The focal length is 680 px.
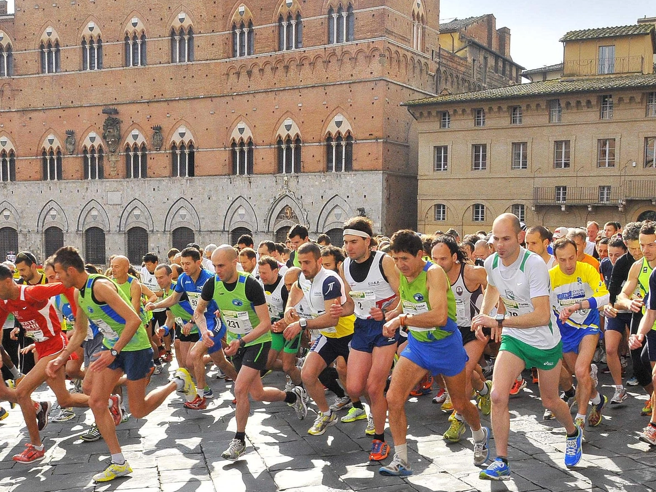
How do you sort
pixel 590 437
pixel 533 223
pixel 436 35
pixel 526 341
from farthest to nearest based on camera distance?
1. pixel 436 35
2. pixel 533 223
3. pixel 590 437
4. pixel 526 341

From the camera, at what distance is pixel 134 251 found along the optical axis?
38.9m

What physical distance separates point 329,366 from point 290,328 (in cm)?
180

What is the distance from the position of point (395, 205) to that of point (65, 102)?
66.5 ft

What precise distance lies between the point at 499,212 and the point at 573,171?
11.6ft

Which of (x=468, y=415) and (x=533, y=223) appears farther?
(x=533, y=223)

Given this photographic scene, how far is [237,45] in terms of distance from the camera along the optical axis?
35.9m

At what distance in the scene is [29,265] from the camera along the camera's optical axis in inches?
348

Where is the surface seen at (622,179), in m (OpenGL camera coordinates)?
(12.29, 2.77, -28.80)

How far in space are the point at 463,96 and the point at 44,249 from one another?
25.6 metres

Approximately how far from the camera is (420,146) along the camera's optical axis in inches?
1276

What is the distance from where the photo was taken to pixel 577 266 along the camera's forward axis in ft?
24.2

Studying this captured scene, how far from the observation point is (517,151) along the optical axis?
30.6 metres

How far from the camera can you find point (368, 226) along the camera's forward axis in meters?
6.81

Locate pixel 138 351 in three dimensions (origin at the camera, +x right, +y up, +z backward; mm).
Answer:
(-1891, -1051, -6714)

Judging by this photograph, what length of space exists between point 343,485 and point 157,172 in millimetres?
33749

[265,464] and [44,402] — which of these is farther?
[44,402]

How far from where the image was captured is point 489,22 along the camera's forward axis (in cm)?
4375

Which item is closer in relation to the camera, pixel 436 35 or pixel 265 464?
pixel 265 464

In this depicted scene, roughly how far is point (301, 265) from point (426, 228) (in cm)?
2580

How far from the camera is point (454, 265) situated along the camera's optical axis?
785cm

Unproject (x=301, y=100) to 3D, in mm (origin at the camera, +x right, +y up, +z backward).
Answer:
(-1331, 7330, -34100)

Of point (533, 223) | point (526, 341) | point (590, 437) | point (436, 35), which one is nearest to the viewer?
point (526, 341)
